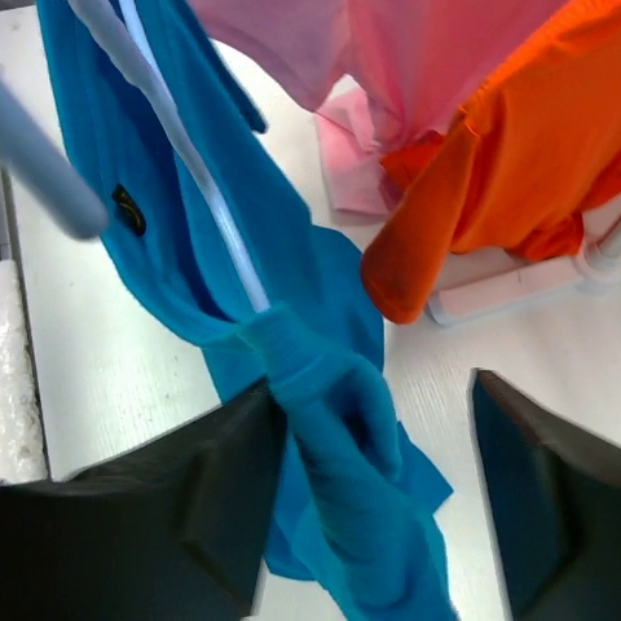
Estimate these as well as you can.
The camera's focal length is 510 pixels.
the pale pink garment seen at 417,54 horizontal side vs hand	right
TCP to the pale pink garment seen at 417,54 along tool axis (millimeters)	362
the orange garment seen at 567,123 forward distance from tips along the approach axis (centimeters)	20
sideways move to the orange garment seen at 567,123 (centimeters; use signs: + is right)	11
